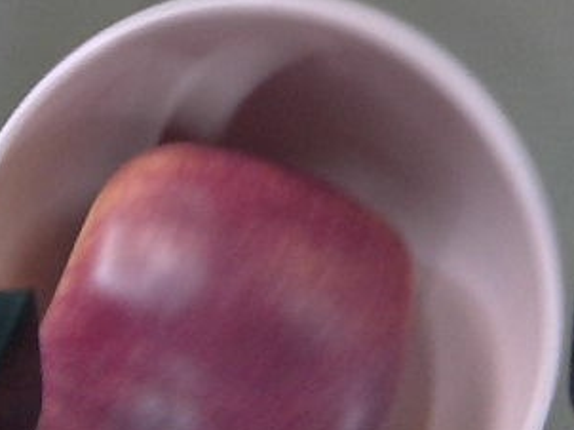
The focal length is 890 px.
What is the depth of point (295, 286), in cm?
17.0
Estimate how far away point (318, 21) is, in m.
0.217
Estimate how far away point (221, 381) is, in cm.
16.9
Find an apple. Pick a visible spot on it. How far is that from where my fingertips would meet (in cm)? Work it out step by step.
Where the fingertips would meet: pixel (301, 319), depth ≈ 15.9 cm
Apple: pixel (225, 326), depth ≈ 16.8 cm
Forward = object depth - fingertip depth = 16.8 - 15.9 = 0.9 cm
Right of the fingertips ≈ -1.4 cm
Down from the fingertips ≈ 0.3 cm
Total distance = √(forward² + right² + down²) = √(0.9² + (-1.4)² + 0.3²) = 1.7 cm
